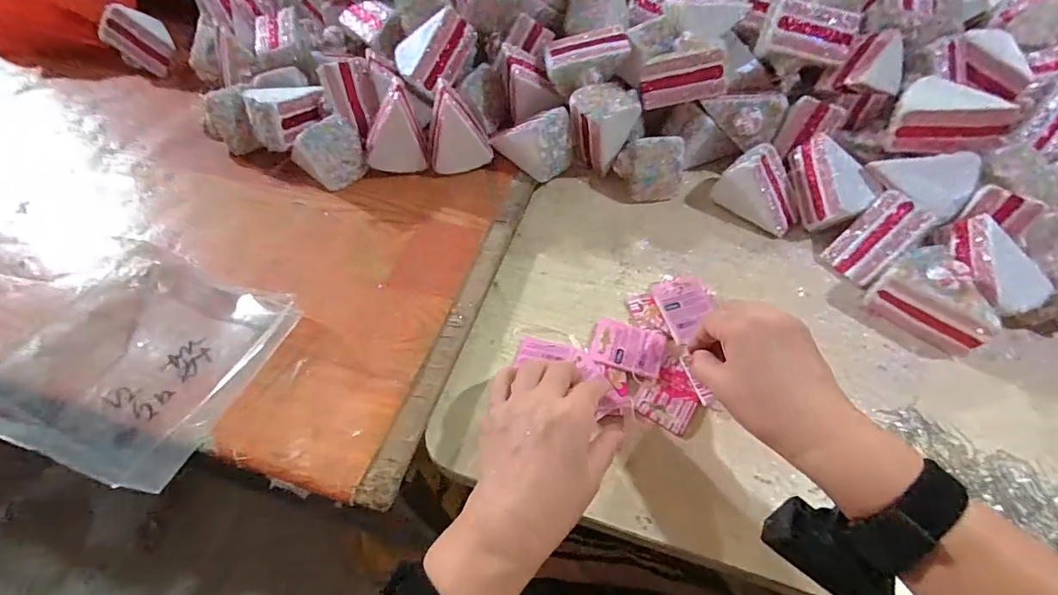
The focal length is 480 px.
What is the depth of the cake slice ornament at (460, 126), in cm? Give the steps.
Opposite edges: (444, 79), (448, 174)
Physical span ~ 10.2 cm
Span in the image = sqrt((448 - 444)**2 + (174 - 79)**2) = 95 px
Distance = focal length * physical span / span in the image = 480 * 10.2 / 95 = 51.5 cm
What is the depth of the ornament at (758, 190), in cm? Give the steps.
Opposite edges: (732, 163), (797, 221)
Physical span ~ 9.4 cm
Span in the image = sqrt((797 - 732)**2 + (221 - 163)**2) = 87 px
Distance = focal length * physical span / span in the image = 480 * 9.4 / 87 = 51.9 cm
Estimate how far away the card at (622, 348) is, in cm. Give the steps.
Opposite edges: (591, 338), (665, 359)
Physical span ~ 6.8 cm
Span in the image = sqrt((665 - 591)**2 + (359 - 338)**2) = 77 px
Distance = focal length * physical span / span in the image = 480 * 6.8 / 77 = 42.4 cm
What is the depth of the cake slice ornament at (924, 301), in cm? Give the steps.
Opposite edges: (894, 263), (978, 347)
Physical span ~ 10.6 cm
Span in the image = sqrt((978 - 894)**2 + (347 - 263)**2) = 119 px
Distance = focal length * physical span / span in the image = 480 * 10.6 / 119 = 42.8 cm
